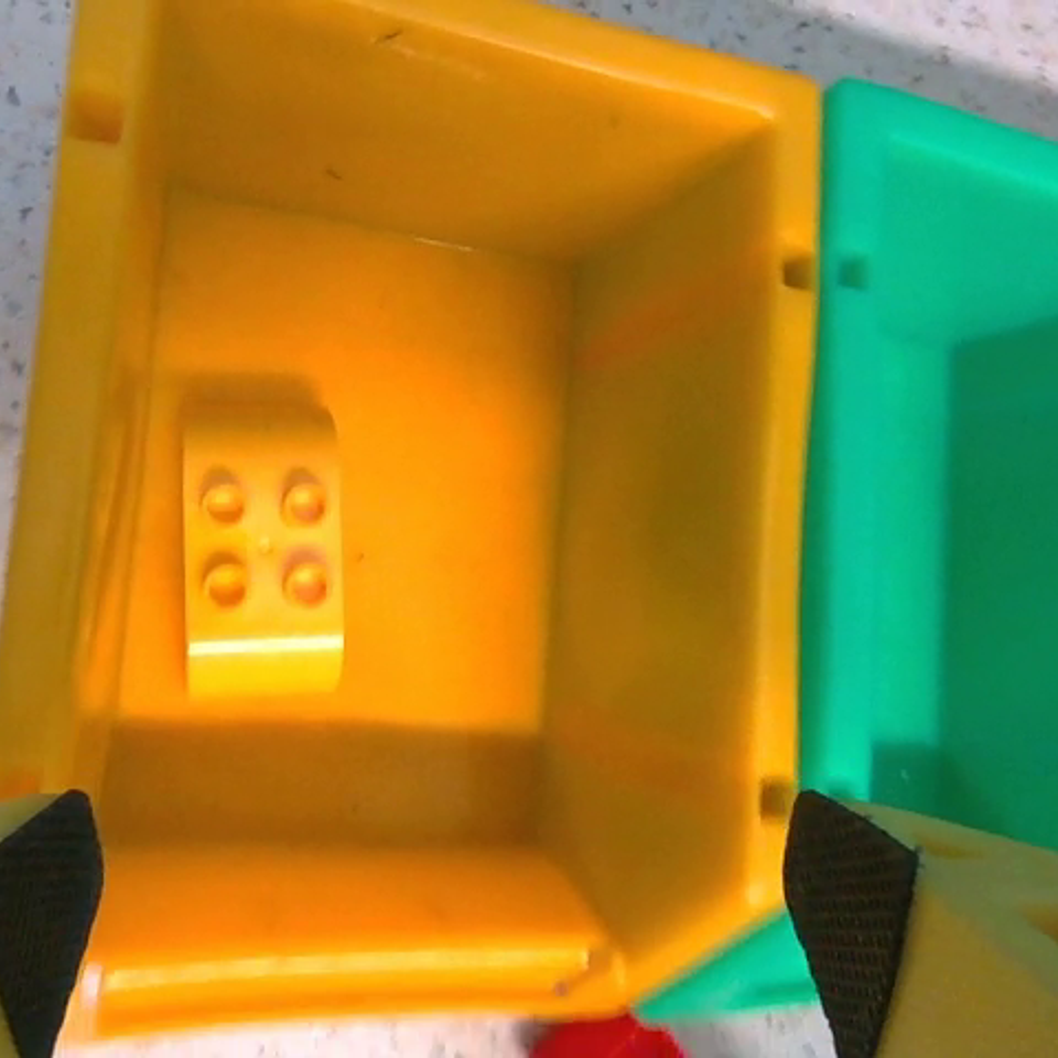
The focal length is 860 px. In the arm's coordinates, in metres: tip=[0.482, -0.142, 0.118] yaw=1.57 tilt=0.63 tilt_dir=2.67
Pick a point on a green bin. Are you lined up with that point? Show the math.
Green bin: at (984, 419)
Going straight down, the gripper lands at: (299, 714)
Error right in the picture ≈ 0.187 m
Error up in the picture ≈ 0.075 m
Picture right, in the arm's axes = (cos(yaw), sin(yaw)) = (cos(1.57), sin(1.57)) = (0.001, 1.000)
Picture up, in the arm's axes = (-sin(yaw), cos(yaw)) = (-1.000, 0.001)
Move = error right × picture right + error up × picture up = 0.187 × (0.001, 1.000) + 0.075 × (-1.000, 0.001) = (-0.075, 0.187) m
Target = tip + move = (0.482, -0.142) + (-0.075, 0.187) = (0.407, 0.045) m
Length of the move = √((-0.075)² + 0.187²) = 0.201 m
Lined up (within 0.02 m)? 0.201 ≥ 0.02, so no
